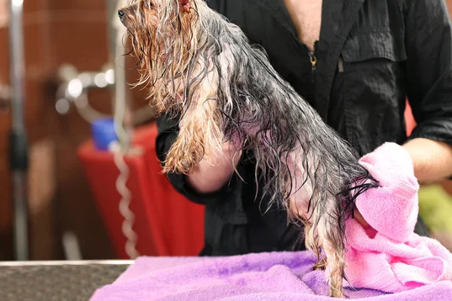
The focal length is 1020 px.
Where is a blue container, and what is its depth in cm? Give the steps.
Location: (103, 133)
Edge pixels: (103, 118), (103, 150)
Apparent size = 150 - 118 = 32 px
Physical size ≈ 8.2 cm
Depth = focal length × physical size / apparent size = 1020 × 8.2 / 32 = 261.4 cm
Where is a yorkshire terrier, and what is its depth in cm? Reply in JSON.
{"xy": [244, 114], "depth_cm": 140.3}
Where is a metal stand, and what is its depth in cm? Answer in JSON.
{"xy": [19, 128], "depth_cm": 248.5}
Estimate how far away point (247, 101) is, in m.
1.397
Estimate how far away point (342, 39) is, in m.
1.599
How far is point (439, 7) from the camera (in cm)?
162.5
